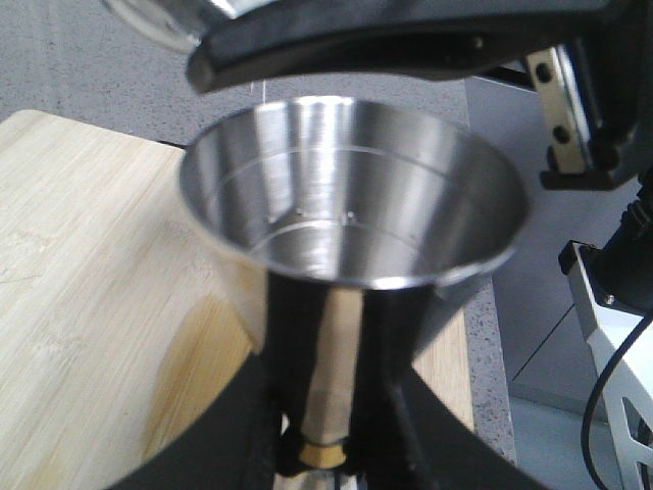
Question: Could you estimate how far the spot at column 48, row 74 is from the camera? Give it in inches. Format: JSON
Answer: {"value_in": 14.9}

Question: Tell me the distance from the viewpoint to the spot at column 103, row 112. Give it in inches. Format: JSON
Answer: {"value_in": 14.0}

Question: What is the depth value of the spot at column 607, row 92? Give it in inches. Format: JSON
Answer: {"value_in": 4.3}

